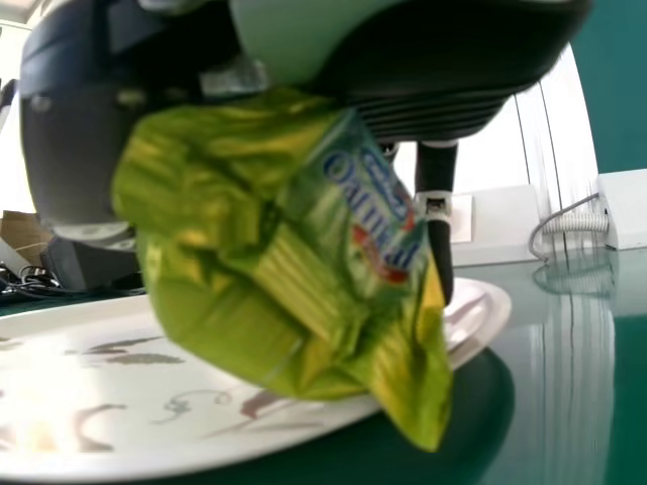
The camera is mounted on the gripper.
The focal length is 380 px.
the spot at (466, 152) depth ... 53.0 centimetres
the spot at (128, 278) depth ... 53.9 centimetres
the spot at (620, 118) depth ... 42.5 centimetres
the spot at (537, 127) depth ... 48.5 centimetres
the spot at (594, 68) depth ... 43.6 centimetres
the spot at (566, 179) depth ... 47.1 centimetres
